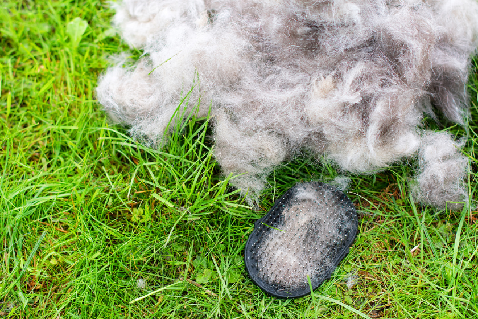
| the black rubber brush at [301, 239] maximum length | 4.8 in |
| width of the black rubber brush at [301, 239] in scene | 3.4 in |
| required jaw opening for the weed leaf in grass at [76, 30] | 0.9 in |
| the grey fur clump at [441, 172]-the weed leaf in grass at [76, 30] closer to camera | The grey fur clump |
